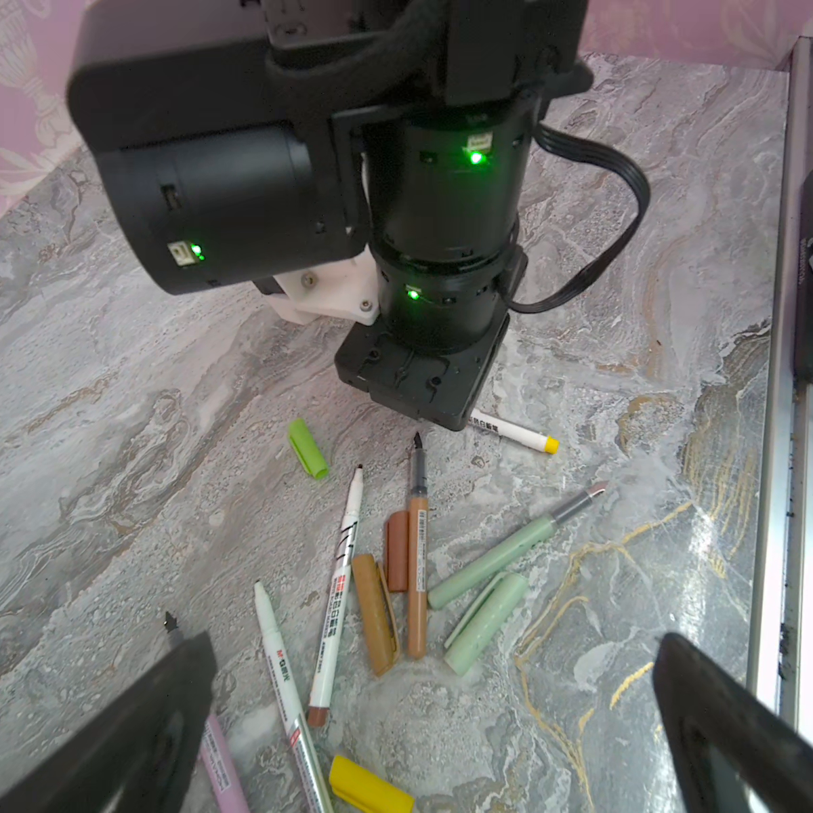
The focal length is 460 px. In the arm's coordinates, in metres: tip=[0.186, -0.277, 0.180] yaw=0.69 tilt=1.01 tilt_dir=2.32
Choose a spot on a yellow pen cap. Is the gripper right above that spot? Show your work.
Yellow pen cap: at (353, 783)
Going straight down, the gripper lands at: (460, 682)
Offset right in the picture ≈ -0.052 m
Offset up in the picture ≈ -0.038 m
Picture right, in the arm's axes = (cos(yaw), sin(yaw)) = (cos(0.69), sin(0.69)) = (0.771, 0.637)
Picture up, in the arm's axes = (-sin(yaw), cos(yaw)) = (-0.637, 0.771)
Move = offset right · picture right + offset up · picture up = -0.052 · (0.771, 0.637) + (-0.038) · (-0.637, 0.771) = (-0.016, -0.062) m
New position = tip + move = (0.186, -0.277) + (-0.016, -0.062) = (0.170, -0.339) m
Length of the move = √((-0.016)² + (-0.062)²) = 0.064 m
Lined up (within 0.02 m)? 0.064 ≥ 0.02, so no
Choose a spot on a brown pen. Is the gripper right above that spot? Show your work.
Brown pen: at (417, 591)
Going straight down, the gripper lands at: (460, 682)
Offset right in the picture ≈ -0.022 m
Offset up in the picture ≈ 0.041 m
Picture right, in the arm's axes = (cos(yaw), sin(yaw)) = (cos(0.69), sin(0.69)) = (0.771, 0.637)
Picture up, in the arm's axes = (-sin(yaw), cos(yaw)) = (-0.637, 0.771)
Move = offset right · picture right + offset up · picture up = -0.022 · (0.771, 0.637) + 0.041 · (-0.637, 0.771) = (-0.043, 0.018) m
New position = tip + move = (0.186, -0.277) + (-0.043, 0.018) = (0.143, -0.259) m
Length of the move = √((-0.043)² + 0.018²) = 0.047 m
Lined up (within 0.02 m)? 0.047 ≥ 0.02, so no
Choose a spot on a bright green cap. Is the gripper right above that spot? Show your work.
Bright green cap: at (299, 435)
Going straight down, the gripper lands at: (460, 682)
Offset right in the picture ≈ -0.102 m
Offset up in the picture ≈ 0.134 m
Picture right, in the arm's axes = (cos(yaw), sin(yaw)) = (cos(0.69), sin(0.69)) = (0.771, 0.637)
Picture up, in the arm's axes = (-sin(yaw), cos(yaw)) = (-0.637, 0.771)
Move = offset right · picture right + offset up · picture up = -0.102 · (0.771, 0.637) + 0.134 · (-0.637, 0.771) = (-0.164, 0.038) m
New position = tip + move = (0.186, -0.277) + (-0.164, 0.038) = (0.022, -0.239) m
Length of the move = √((-0.164)² + 0.038²) = 0.168 m
Lined up (within 0.02 m)? 0.168 ≥ 0.02, so no
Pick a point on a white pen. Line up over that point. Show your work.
White pen: at (340, 580)
Going straight down, the gripper lands at: (460, 682)
Offset right in the picture ≈ -0.066 m
Offset up in the picture ≈ 0.048 m
Picture right, in the arm's axes = (cos(yaw), sin(yaw)) = (cos(0.69), sin(0.69)) = (0.771, 0.637)
Picture up, in the arm's axes = (-sin(yaw), cos(yaw)) = (-0.637, 0.771)
Move = offset right · picture right + offset up · picture up = -0.066 · (0.771, 0.637) + 0.048 · (-0.637, 0.771) = (-0.081, -0.005) m
New position = tip + move = (0.186, -0.277) + (-0.081, -0.005) = (0.105, -0.282) m
Length of the move = √((-0.081)² + (-0.005)²) = 0.081 m
Lined up before moving (within 0.02 m)? 0.081 ≥ 0.02, so no
